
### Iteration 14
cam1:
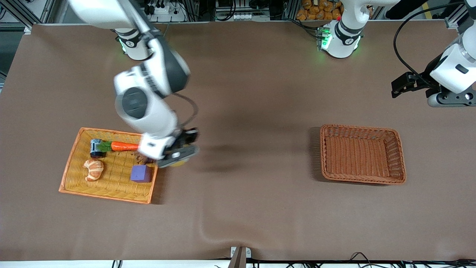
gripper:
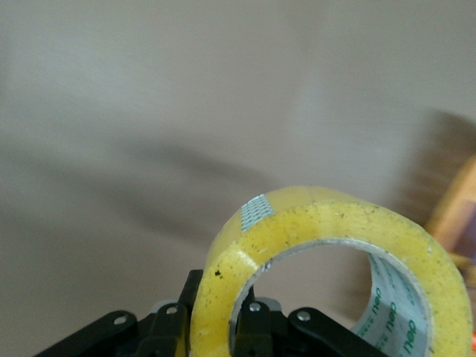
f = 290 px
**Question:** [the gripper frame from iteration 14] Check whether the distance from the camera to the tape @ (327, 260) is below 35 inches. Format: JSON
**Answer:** {"estimate": true}


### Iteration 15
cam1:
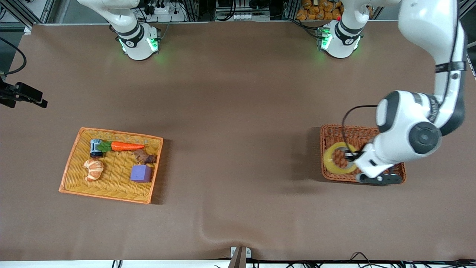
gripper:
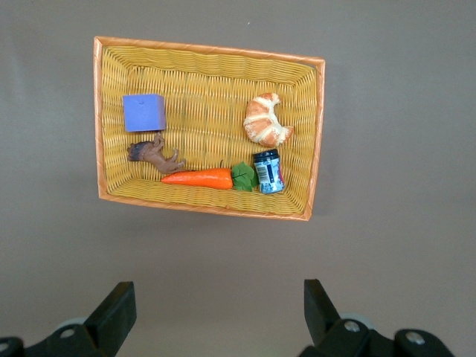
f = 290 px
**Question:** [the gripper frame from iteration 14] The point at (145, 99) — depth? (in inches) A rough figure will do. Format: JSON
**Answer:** {"estimate_in": 15}

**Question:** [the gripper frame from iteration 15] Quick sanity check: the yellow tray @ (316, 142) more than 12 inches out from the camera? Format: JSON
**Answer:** {"estimate": true}

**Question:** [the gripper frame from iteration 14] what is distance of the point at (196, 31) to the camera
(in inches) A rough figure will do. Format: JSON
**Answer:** {"estimate_in": 14}

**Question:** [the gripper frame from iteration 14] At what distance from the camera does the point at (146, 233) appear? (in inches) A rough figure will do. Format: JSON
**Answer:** {"estimate_in": 15}

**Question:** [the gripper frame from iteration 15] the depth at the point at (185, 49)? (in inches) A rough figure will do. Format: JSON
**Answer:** {"estimate_in": 19}

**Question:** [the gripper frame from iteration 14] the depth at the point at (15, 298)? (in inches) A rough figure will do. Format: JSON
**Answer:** {"estimate_in": 16}

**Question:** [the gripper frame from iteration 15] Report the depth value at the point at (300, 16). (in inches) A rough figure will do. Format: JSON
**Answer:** {"estimate_in": 21}

